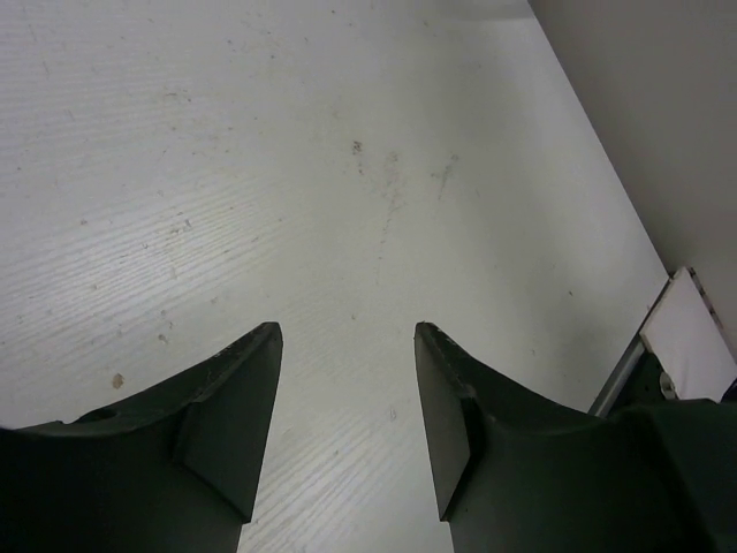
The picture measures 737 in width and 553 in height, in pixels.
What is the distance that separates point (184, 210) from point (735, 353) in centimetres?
70.5

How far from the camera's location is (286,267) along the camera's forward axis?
244 millimetres

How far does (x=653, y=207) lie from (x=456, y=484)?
0.62 m

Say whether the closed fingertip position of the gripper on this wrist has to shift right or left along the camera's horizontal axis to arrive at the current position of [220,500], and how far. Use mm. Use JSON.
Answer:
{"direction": "left", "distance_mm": 24}

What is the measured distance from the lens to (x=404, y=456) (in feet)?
0.84

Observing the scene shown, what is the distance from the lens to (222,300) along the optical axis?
0.718 feet

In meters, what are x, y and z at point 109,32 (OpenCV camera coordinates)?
(-0.124, -0.124, 0.220)

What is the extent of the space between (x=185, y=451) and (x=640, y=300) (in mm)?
538

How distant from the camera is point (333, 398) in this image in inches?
9.44

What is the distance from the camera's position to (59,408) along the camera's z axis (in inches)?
6.69

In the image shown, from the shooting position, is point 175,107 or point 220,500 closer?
point 220,500

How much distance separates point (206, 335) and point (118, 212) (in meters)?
0.07

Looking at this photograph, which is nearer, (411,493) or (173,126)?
(173,126)

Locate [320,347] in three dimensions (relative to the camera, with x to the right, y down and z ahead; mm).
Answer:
(-21, 35, 243)

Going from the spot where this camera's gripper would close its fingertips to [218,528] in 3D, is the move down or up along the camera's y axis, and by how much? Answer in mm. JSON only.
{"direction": "down", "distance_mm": 33}

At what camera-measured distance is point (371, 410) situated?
0.25m

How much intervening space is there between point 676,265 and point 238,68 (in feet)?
1.96

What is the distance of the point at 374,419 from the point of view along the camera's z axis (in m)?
0.25

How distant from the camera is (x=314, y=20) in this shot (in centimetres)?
30.7

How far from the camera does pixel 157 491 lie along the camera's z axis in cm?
6.4

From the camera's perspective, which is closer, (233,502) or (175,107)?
(233,502)

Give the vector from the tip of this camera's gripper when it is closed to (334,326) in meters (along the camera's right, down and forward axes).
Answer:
(-0.009, 0.008, 0.102)

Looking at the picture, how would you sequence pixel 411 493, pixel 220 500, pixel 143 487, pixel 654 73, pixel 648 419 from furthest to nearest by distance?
pixel 654 73
pixel 411 493
pixel 220 500
pixel 143 487
pixel 648 419

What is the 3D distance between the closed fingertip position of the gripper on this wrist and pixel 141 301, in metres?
0.10

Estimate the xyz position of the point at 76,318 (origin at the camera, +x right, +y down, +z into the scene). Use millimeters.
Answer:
(-115, 14, 181)

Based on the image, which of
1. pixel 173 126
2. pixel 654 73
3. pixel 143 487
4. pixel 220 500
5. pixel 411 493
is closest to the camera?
pixel 143 487

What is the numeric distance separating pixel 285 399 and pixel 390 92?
0.773 feet
